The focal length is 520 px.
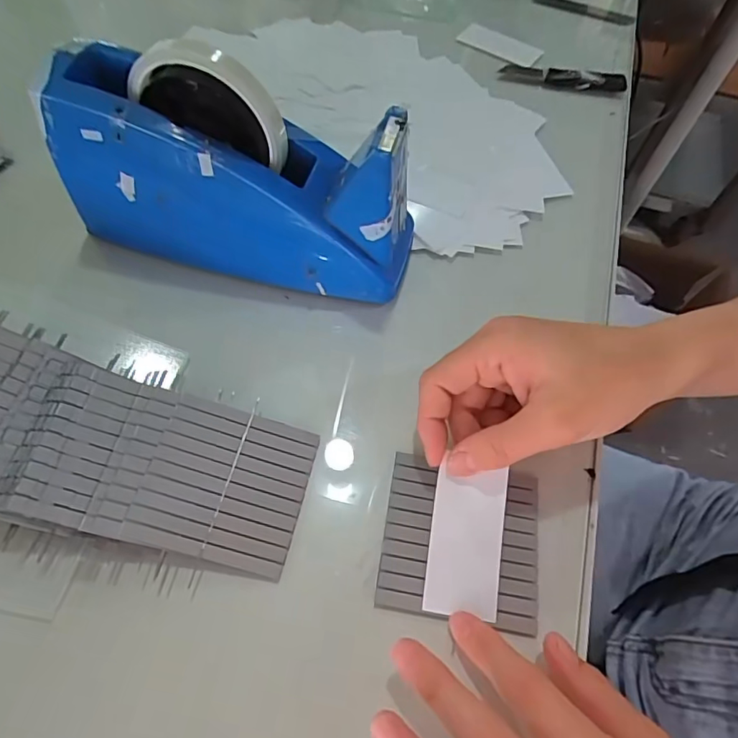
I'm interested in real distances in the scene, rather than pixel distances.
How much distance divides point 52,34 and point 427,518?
0.662m

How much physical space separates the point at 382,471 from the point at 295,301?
0.126 m

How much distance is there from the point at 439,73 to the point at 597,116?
0.143 metres

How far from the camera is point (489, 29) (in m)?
0.497

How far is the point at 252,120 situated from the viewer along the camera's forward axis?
277mm

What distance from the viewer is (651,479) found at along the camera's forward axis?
1.438 feet

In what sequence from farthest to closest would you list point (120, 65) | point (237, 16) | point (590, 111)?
1. point (237, 16)
2. point (590, 111)
3. point (120, 65)

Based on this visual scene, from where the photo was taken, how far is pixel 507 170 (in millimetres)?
408

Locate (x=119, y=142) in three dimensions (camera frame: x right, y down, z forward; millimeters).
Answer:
(-135, -123, 284)

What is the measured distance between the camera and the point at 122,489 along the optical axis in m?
0.254

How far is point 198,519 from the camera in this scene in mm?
257

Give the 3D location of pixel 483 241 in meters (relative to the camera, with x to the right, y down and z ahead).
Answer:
(0.080, -0.089, 0.367)

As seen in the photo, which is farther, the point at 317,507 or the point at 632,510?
the point at 632,510

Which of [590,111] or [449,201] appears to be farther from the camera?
[590,111]

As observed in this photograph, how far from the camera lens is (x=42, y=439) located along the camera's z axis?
254 mm

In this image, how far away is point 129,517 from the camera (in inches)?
9.84

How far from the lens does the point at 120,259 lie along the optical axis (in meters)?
0.350

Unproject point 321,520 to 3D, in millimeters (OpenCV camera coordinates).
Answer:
(-24, 78, 268)

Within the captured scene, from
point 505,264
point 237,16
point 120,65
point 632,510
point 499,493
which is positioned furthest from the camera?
point 237,16

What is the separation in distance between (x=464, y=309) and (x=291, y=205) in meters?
0.132

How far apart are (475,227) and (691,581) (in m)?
0.288

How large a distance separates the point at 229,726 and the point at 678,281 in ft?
3.999

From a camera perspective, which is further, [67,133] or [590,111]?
[590,111]
